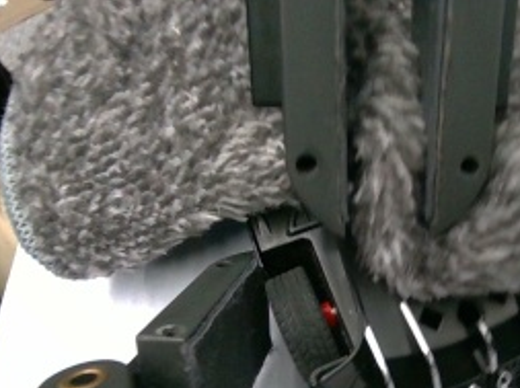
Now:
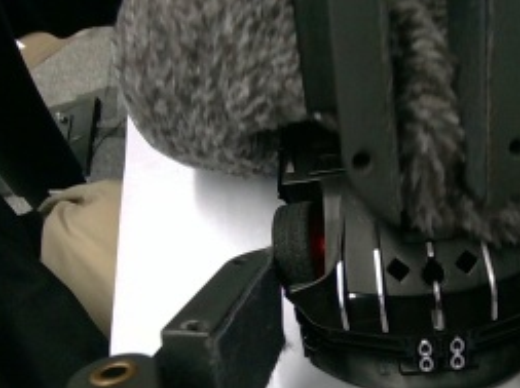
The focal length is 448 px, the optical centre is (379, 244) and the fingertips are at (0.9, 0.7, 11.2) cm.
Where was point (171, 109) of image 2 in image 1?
[72, 102]
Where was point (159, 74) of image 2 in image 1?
[70, 66]
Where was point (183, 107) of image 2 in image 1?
[94, 103]
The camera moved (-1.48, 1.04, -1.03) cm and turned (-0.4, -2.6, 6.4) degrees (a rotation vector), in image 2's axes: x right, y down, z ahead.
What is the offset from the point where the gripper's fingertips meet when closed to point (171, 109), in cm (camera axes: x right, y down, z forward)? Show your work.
Match in image 1: (72, 102)
Lens distortion: small
Corrected for the turn = (72, 102) rotated by (0.4, 2.6, -6.4) degrees = (87, 136)
Disparity in x = 87 − 171 = -84 px
Pixels from centre = 87 − 379 = -292 px
Depth = (focal length × move right − pixels from centre × move ahead) / disparity = (448 × (-1.48) − (-292) × (-1.03)) / (-84) = (-663.04 − 300.76) / (-84) = -963.8 / (-84) = 11.5 cm
Right of the camera = (x − centre x) × depth / focal length = (171 − 379) × 11.5 / 448 = -5.3 cm
Down from the camera = (y − centre y) × depth / focal length = (109 − 244) × 11.5 / 448 = -3.5 cm
From the fingertips = (right, down, depth) − fingertips = (-5.3, -3.5, 11.5) − (0.9, 0.7, 11.2) = (-6.2, -4.2, 0.3) cm
If I closed now, would that point be between the fingertips? no
